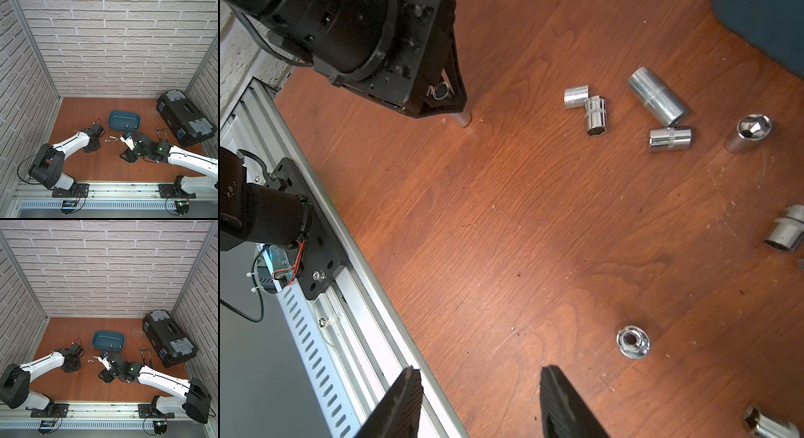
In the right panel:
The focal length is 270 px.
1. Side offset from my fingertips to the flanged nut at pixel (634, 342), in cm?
10.0 right
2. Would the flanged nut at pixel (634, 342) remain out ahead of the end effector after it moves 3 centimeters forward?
Yes.
